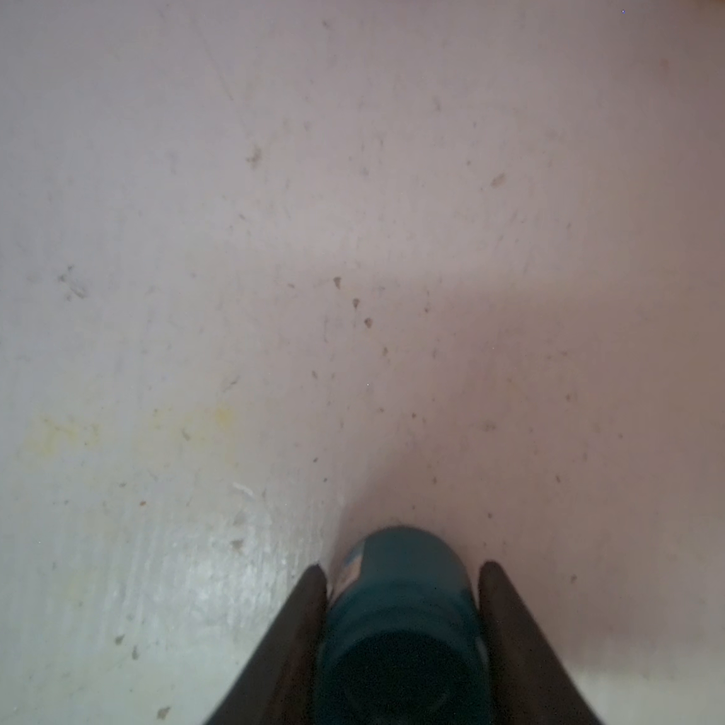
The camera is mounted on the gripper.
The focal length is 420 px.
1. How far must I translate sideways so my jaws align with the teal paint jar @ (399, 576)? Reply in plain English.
Measured left/right from the fingertips, the teal paint jar sits 2 millimeters to the left.
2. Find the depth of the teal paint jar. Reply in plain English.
The depth of the teal paint jar is 80 millimeters.
